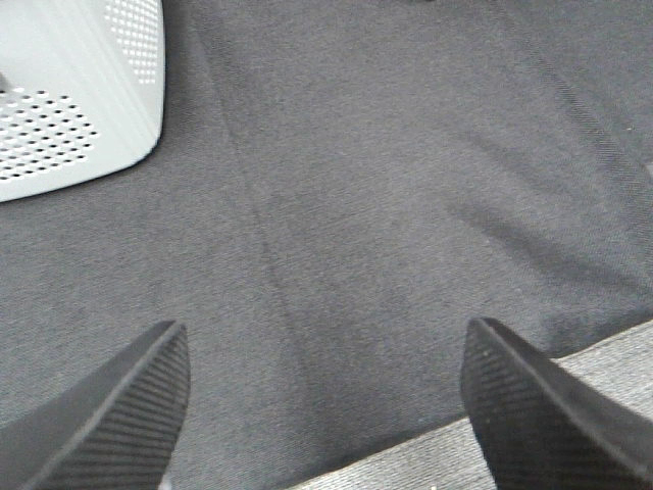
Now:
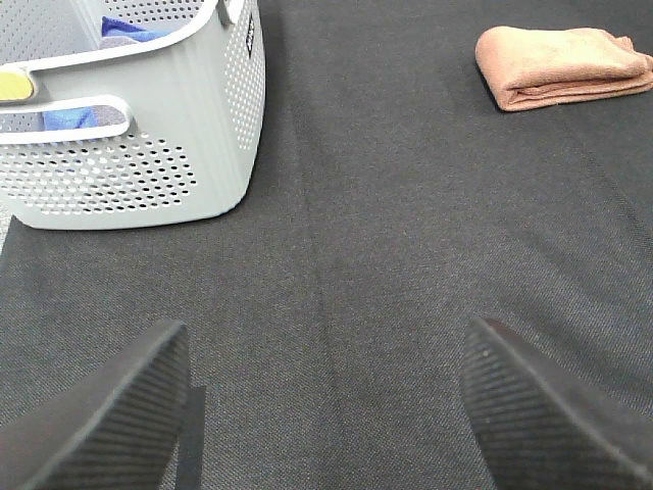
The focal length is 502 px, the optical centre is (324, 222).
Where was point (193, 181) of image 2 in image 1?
[93, 132]
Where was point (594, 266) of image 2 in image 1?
[537, 158]
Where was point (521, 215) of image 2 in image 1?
[460, 114]
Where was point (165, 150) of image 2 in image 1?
[49, 102]
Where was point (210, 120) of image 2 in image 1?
[94, 58]
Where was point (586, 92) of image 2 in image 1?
out of view
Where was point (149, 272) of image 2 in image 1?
[68, 240]
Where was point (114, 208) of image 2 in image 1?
[10, 177]
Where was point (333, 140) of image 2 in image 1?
[249, 57]
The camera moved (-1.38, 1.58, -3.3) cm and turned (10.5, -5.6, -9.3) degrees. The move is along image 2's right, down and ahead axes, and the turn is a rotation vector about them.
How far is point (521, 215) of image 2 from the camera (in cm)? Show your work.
Match in image 1: (460, 114)
Lens distortion: small
Corrected for the turn = (460, 114) rotated by (-10.5, 5.6, 9.3) degrees = (520, 233)
Disparity in y = 233 − 215 = 18 px
Pixels from centre = 233 − 222 = 11 px
Depth = (focal length × move down − pixels from centre × move ahead) / disparity = (502 × 1.58 − 11 × (-3.3)) / 18 = (793.16 − (-36.3)) / 18 = 829.46 / 18 = 46.1 cm
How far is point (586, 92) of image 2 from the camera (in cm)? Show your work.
Match in image 1: out of view, so can't triangulate
Depth ≈ 53.8 cm
